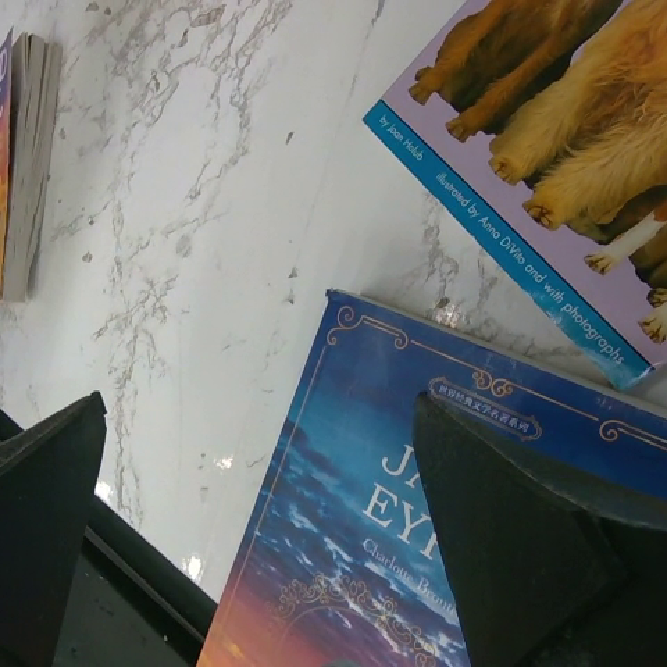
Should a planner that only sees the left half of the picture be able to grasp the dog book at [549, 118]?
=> no
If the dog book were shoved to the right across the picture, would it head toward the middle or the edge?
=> the edge
